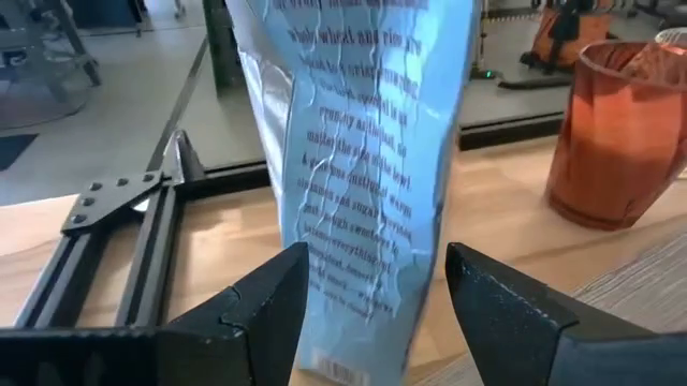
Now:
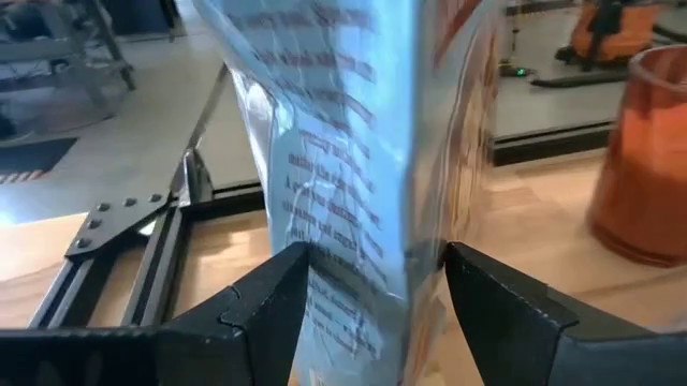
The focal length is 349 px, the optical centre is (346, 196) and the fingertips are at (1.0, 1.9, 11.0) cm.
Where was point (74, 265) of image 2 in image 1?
[71, 239]
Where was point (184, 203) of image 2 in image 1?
[177, 181]
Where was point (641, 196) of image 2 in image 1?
[589, 170]
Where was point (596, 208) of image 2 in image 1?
[552, 184]
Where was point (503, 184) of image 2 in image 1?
[473, 165]
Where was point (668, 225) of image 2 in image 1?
[610, 193]
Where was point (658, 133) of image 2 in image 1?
[600, 115]
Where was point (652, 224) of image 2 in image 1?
[597, 193]
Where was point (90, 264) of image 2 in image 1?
[87, 238]
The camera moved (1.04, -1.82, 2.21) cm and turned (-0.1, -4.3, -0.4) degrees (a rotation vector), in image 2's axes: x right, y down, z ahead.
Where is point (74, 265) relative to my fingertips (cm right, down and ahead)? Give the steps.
Match in image 1: (71, 239)
Lens distortion: small
Corrected for the turn = (71, 239) rotated by (0.1, 4.3, 0.4) degrees = (111, 234)
Disparity in x = 111 − 74 = 37 px
Pixels from centre = 111 − 346 = -235 px
Depth = (focal length × move right − pixels from centre × move ahead) / disparity = (349 × 1.04 − (-235) × 2.21) / 37 = (362.96 − (-519.35)) / 37 = 882.31 / 37 = 23.8 cm
Right of the camera ≈ -18.8 cm
Down from the camera ≈ 4.8 cm
From the fingertips = (right, down, depth) − fingertips = (-18.8, 4.8, 23.8) − (1.0, 1.9, 11.0) = (-19.8, 2.9, 12.8) cm
Would closing now pinch that exact spot? no
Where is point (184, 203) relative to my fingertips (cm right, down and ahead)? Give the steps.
Match in image 1: (177, 181)
Lens distortion: small
Corrected for the turn = (177, 181) rotated by (0.1, 4.3, 0.4) degrees = (208, 180)
Disparity in x = 208 − 184 = 24 px
Pixels from centre = 208 − 346 = -138 px
Depth = (focal length × move right − pixels from centre × move ahead) / disparity = (349 × 1.04 − (-138) × 2.21) / 24 = (362.96 − (-304.98)) / 24 = 667.94 / 24 = 27.8 cm
Right of the camera = (x − centre x) × depth / focal length = (184 − 346) × 27.8 / 349 = -12.9 cm
Down from the camera = (y − centre y) × depth / focal length = (203 − 196) × 27.8 / 349 = 0.6 cm
From the fingertips = (right, down, depth) − fingertips = (-12.9, 0.6, 27.8) − (1.0, 1.9, 11.0) = (-13.9, -1.3, 16.8) cm
Would closing now pinch that exact spot? no
